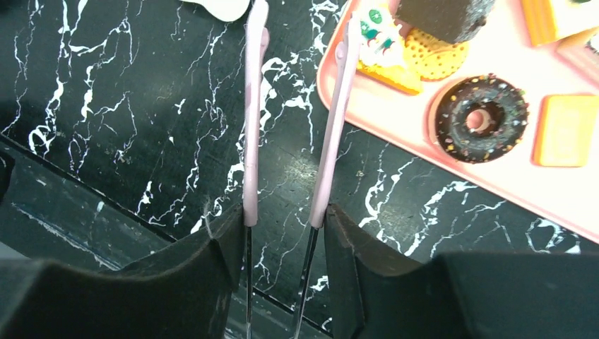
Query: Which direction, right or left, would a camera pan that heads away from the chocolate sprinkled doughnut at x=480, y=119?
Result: left
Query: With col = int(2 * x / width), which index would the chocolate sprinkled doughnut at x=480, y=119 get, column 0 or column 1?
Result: column 1
